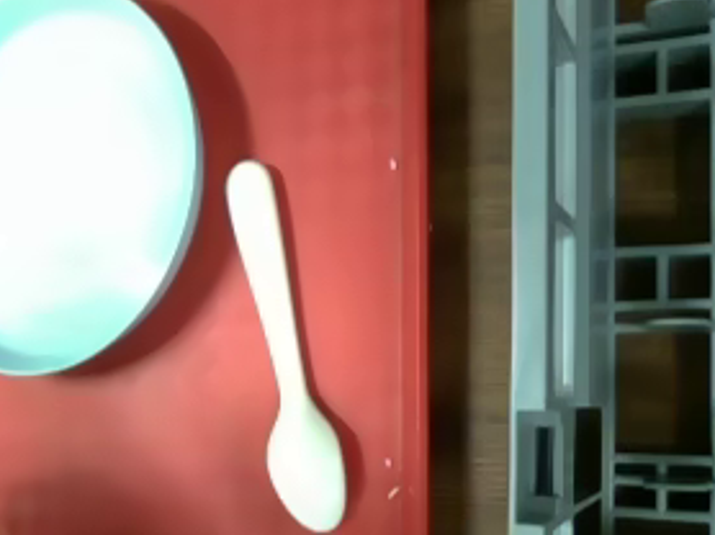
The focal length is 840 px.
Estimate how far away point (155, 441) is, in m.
0.379
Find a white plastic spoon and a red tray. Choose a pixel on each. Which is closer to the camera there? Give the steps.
White plastic spoon: pixel (307, 453), depth ≈ 34.3 cm
Red tray: pixel (88, 469), depth ≈ 39.3 cm
Comparison: 34.3 < 39.3
Closer: white plastic spoon
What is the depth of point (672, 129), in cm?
29.5
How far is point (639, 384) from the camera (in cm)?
29.7
